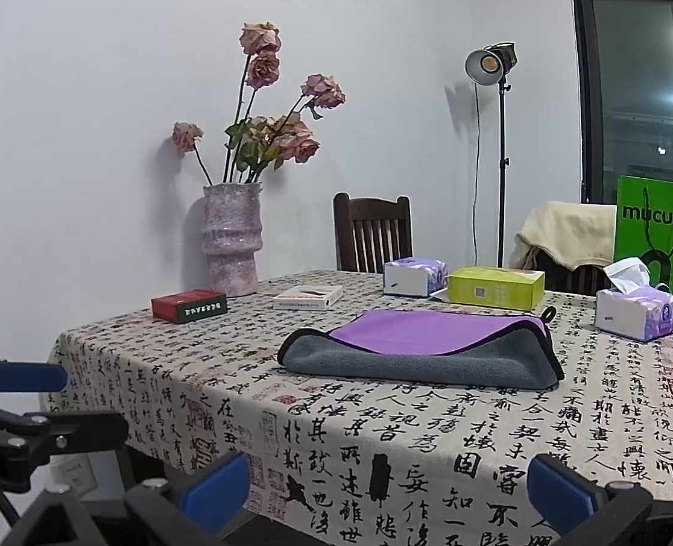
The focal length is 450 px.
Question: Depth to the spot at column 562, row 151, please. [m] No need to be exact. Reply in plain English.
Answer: The camera sees the spot at column 562, row 151 at a depth of 2.01 meters.

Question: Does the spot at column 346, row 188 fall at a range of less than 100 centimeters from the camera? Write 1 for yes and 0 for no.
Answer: 0

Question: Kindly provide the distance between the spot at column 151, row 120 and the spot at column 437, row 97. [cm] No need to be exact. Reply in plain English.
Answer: Measured in 3D, the distance from the spot at column 151, row 120 to the spot at column 437, row 97 is 146 centimeters.

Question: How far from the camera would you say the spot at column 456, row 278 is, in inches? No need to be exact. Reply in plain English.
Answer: Seen from the camera, the spot at column 456, row 278 lies at a depth of 32 inches.

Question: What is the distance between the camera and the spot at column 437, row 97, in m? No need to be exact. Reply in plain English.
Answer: The distance from the camera to the spot at column 437, row 97 is 1.95 meters.

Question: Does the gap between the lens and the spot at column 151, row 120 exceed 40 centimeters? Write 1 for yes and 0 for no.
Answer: 1

